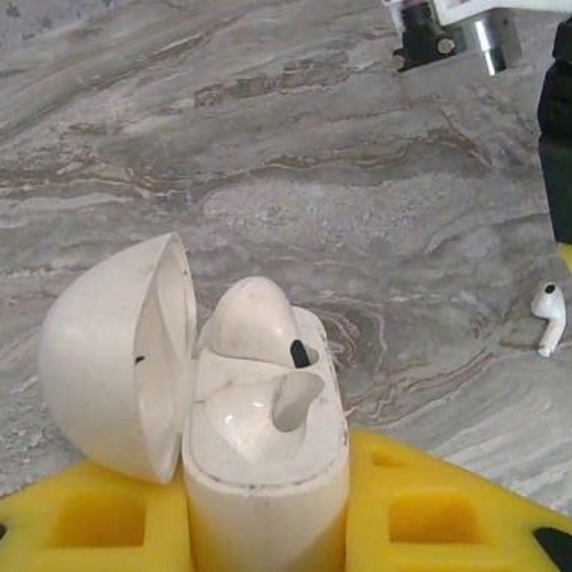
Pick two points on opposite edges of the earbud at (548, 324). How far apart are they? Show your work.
Actual size ~ 3.1 cm
Edges: (548, 284), (548, 355)
Size in the image = 355 - 284 = 71 px
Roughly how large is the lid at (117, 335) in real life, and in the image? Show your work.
Actual size ~ 2.9 cm
Edges: (103, 465), (127, 249)
Size in the image = sqrt((127 - 103)**2 + (465 - 249)**2) = 217 px
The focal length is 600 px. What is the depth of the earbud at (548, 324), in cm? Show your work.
Depth = focal length * actual size / size in the image = 600 * 3.1 / 71 = 26.2 cm
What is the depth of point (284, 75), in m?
0.434
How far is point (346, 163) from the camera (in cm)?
35.6
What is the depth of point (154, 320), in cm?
7.3
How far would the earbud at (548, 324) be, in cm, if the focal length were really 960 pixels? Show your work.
Depth = focal length * actual size / size in the image = 960 * 3.1 / 71 = 41.9 cm
